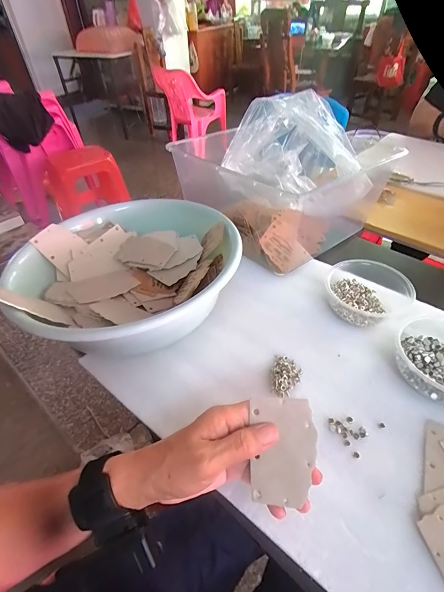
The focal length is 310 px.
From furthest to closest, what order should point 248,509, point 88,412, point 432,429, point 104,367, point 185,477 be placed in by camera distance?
1. point 88,412
2. point 104,367
3. point 432,429
4. point 248,509
5. point 185,477

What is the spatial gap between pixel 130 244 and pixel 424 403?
1.468ft

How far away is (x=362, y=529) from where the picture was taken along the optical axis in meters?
0.268

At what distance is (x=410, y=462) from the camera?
30.3cm

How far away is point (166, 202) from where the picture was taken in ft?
1.740

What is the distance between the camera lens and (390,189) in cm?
79.7

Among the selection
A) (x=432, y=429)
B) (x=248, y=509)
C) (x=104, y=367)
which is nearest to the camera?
(x=248, y=509)

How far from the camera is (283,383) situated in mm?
362

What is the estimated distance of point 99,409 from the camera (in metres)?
1.177

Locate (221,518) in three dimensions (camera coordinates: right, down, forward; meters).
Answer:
(0.000, 0.331, 0.468)

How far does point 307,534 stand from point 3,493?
0.264m

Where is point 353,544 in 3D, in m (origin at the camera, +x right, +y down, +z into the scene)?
(0.110, 0.206, 0.261)

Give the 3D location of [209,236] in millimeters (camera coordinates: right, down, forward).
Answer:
(-19, -90, 476)

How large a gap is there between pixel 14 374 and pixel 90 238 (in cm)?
111.5

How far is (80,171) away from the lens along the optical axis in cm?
178.1

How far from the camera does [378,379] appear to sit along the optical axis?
0.372 metres

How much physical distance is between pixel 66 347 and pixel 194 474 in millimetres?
1271

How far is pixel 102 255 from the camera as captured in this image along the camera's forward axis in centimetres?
48.7

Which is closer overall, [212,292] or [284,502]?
[284,502]

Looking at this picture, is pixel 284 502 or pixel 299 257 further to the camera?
pixel 299 257

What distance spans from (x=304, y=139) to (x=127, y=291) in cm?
47.9

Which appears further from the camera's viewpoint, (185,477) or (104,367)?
(104,367)

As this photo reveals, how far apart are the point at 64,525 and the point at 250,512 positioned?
0.162 metres
